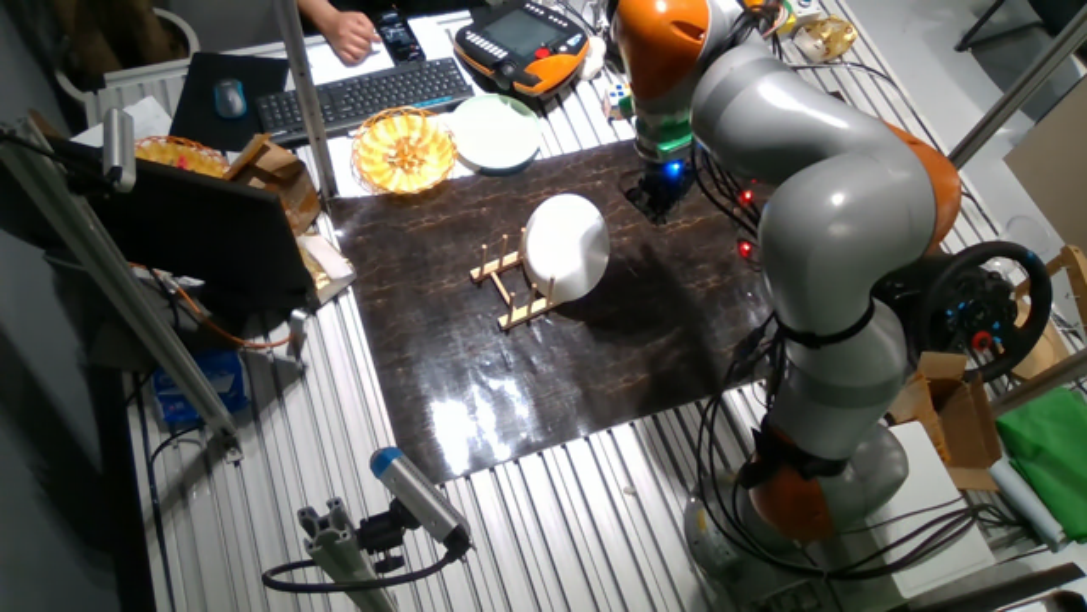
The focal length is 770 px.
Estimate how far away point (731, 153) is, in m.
0.895
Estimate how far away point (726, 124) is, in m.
0.886
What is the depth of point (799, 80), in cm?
87.9
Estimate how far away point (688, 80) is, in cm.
105.4
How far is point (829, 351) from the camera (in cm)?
84.2
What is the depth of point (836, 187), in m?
0.761
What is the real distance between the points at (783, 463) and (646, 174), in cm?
51.4
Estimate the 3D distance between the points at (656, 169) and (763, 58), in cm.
33.0
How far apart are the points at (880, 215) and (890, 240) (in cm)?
2.9
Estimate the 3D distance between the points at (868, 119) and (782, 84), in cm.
10.2
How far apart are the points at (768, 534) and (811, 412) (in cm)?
18.5
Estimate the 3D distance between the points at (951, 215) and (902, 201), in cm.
7.3
